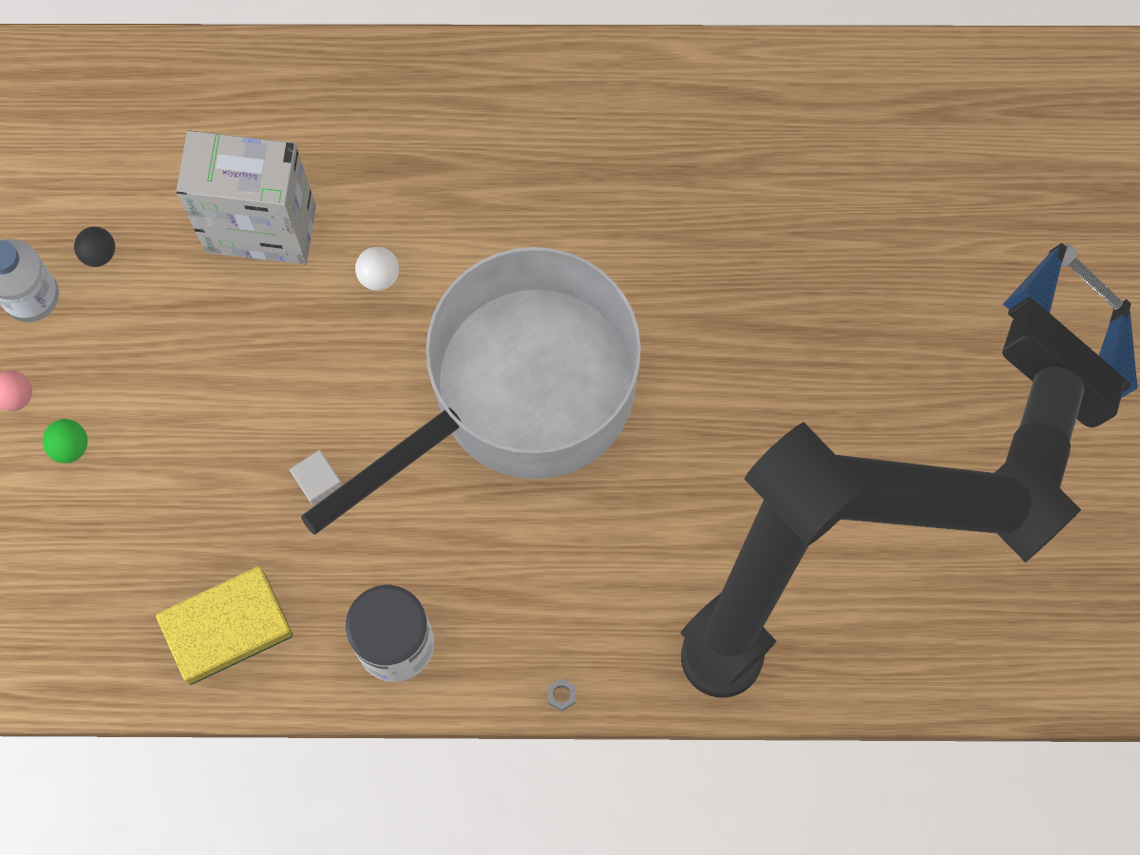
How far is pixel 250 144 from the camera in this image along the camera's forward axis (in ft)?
7.20

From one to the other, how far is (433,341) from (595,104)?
32.5 centimetres

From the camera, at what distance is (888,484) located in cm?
167.6

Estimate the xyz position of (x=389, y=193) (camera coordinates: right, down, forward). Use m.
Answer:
(-0.181, -0.234, 2.365)

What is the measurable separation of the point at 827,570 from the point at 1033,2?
1.14m

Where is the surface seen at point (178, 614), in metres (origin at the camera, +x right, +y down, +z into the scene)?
(-0.368, 0.176, 2.227)

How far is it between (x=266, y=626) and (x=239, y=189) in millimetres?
409

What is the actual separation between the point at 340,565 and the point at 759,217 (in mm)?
539

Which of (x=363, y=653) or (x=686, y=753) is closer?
(x=363, y=653)

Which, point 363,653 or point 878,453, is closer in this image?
point 363,653

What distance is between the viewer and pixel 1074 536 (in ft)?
7.45

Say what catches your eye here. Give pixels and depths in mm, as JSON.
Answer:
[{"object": "ball", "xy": [65, 441], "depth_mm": 2260}, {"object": "nut", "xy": [560, 685], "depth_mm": 2226}]

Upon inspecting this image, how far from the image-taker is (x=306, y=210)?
230.4 cm

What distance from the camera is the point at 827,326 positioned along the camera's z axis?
232.6 centimetres

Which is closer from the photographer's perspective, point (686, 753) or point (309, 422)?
point (309, 422)

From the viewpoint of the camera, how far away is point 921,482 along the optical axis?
5.578 feet

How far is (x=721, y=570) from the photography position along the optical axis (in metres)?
2.27

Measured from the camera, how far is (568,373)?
231.2 centimetres
